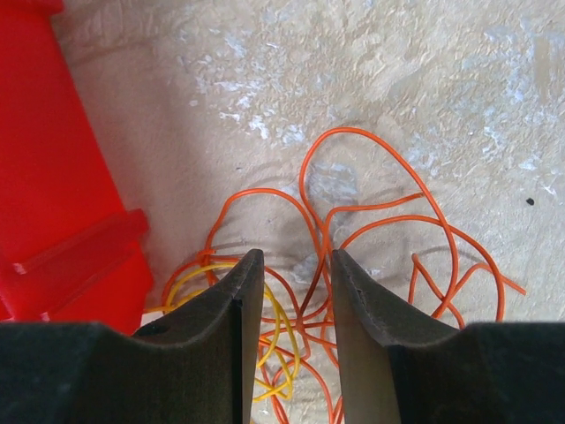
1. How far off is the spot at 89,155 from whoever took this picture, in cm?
15.7
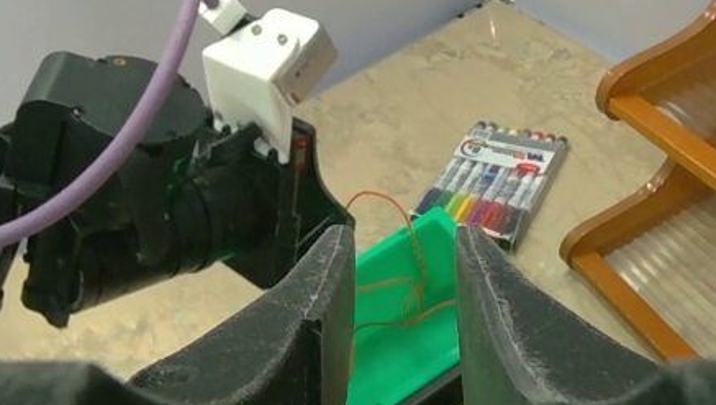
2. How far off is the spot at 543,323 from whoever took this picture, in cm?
9.0
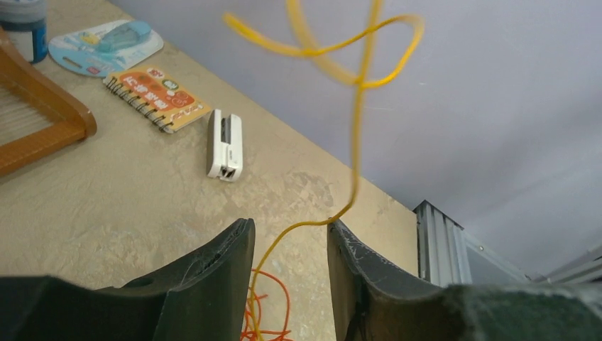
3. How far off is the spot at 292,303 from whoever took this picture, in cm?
31.9
